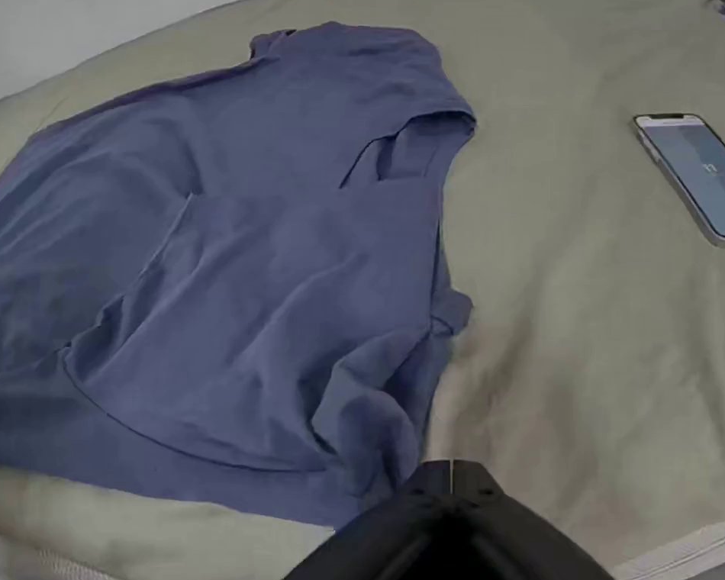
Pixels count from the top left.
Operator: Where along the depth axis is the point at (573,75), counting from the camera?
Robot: The point at (573,75) appears at a camera distance of 33.5 cm.
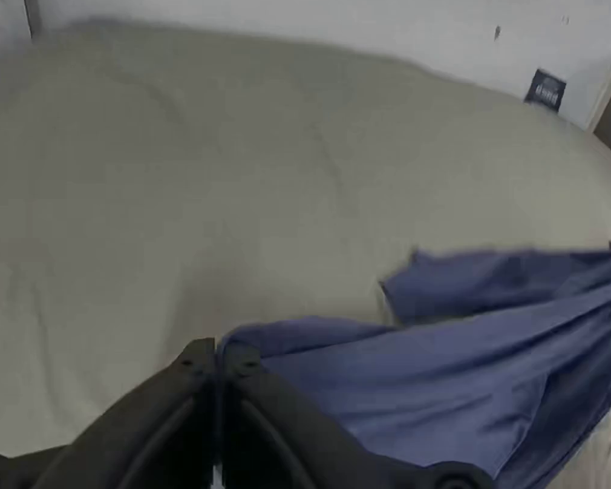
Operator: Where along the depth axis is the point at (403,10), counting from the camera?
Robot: The point at (403,10) appears at a camera distance of 87.0 cm.
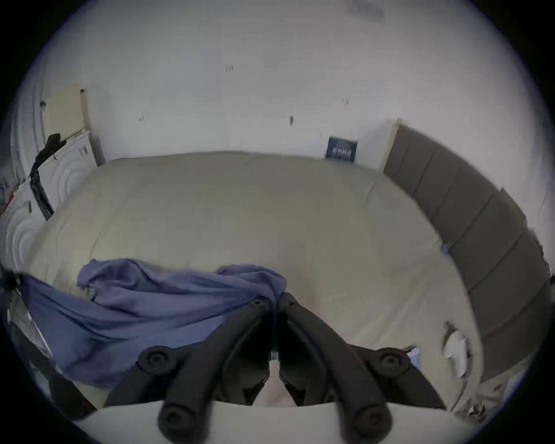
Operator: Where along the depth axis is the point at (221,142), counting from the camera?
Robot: The point at (221,142) appears at a camera distance of 85.0 cm.
